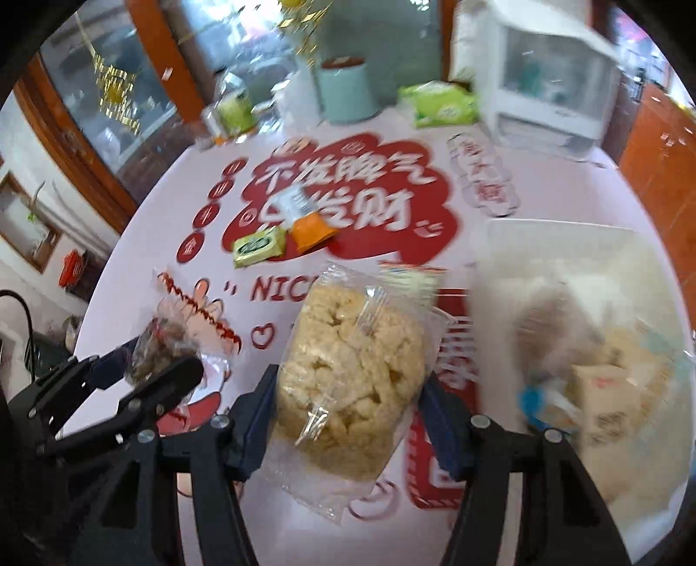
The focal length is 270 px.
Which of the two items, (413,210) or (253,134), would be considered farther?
(253,134)

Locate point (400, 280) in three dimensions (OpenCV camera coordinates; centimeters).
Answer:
(4.7, -1.8, 24.2)

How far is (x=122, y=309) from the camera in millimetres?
321

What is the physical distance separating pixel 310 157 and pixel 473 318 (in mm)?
352

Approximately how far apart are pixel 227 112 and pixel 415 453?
2.152 ft

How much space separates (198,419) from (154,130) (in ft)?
5.369

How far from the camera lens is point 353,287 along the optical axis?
100 millimetres

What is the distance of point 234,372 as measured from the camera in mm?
244

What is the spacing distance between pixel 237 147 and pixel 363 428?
1.973 ft

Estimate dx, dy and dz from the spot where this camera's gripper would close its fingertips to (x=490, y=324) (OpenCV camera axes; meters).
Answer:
(0.130, -0.013, 0.093)

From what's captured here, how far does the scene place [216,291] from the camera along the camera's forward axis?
0.971 feet

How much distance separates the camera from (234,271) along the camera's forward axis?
12.01 inches

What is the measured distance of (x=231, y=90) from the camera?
1.294 ft

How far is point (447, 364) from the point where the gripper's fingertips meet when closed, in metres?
0.123

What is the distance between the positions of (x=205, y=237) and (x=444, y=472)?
41.1 cm

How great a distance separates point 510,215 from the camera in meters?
0.278

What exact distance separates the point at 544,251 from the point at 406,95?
37.1 cm

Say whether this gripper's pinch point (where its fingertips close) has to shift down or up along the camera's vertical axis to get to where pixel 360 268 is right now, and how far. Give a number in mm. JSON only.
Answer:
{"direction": "up", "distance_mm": 69}

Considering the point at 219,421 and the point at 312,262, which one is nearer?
the point at 219,421

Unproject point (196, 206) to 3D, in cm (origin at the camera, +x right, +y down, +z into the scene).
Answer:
(-27.1, -16.6, 39.6)

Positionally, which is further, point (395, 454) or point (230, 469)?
point (395, 454)

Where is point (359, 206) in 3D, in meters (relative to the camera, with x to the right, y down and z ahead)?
(0.013, -0.117, 0.319)

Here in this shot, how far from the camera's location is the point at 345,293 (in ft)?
0.325

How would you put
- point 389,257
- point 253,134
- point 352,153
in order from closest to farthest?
point 389,257 → point 352,153 → point 253,134

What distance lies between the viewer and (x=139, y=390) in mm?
76

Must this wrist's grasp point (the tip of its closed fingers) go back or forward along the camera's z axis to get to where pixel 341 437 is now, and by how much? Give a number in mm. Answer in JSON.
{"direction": "back", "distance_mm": 40}

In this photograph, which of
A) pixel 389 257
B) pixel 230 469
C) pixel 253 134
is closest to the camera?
pixel 230 469
